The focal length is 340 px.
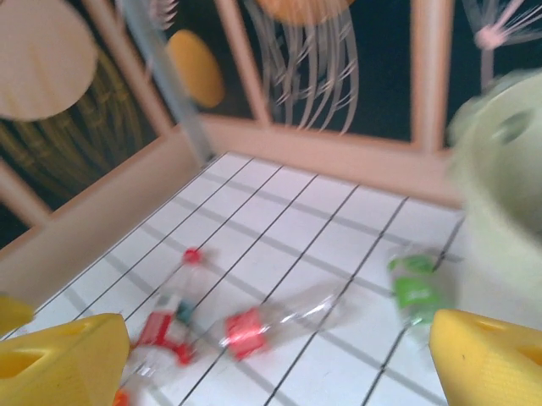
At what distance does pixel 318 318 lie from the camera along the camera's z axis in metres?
0.488

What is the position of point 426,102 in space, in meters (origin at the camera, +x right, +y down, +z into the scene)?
(0.227, -0.151, 0.484)

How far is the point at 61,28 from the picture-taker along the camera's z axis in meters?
0.644

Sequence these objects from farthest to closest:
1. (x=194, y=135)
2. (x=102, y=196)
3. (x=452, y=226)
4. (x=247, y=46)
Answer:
1. (x=194, y=135)
2. (x=102, y=196)
3. (x=247, y=46)
4. (x=452, y=226)

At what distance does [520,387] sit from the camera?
0.061m

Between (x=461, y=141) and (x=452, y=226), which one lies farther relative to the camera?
(x=452, y=226)

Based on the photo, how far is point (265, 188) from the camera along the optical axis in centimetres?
75.4

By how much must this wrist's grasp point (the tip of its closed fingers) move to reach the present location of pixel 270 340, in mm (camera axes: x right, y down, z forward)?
(-2, 160, 390)

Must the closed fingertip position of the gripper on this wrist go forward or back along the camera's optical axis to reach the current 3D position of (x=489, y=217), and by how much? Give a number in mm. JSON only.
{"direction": "forward", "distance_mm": 89}

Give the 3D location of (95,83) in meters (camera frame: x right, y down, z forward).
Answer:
(-0.377, -0.265, 0.713)

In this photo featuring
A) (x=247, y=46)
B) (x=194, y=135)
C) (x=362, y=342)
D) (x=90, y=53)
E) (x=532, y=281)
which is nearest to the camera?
(x=532, y=281)

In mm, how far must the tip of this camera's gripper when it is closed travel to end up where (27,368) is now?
57

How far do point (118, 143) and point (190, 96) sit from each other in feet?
0.701

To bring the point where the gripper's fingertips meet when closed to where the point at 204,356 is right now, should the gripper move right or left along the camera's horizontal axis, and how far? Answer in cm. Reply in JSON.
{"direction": "left", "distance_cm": 10.0}

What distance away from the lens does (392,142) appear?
1.861 feet

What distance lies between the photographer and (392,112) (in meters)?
0.529

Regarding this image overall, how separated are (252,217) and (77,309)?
0.381 m

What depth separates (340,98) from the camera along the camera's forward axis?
574 millimetres

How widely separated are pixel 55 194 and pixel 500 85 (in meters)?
0.784

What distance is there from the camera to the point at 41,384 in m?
0.061

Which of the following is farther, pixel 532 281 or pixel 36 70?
pixel 36 70

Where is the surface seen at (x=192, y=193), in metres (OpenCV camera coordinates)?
(-0.191, -0.033, 0.819)

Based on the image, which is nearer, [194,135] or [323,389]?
[323,389]

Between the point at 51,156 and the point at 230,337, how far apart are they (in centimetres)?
54.6

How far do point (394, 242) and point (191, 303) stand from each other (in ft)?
1.163

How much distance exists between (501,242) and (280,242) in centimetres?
45.8

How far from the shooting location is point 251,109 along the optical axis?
2.430ft
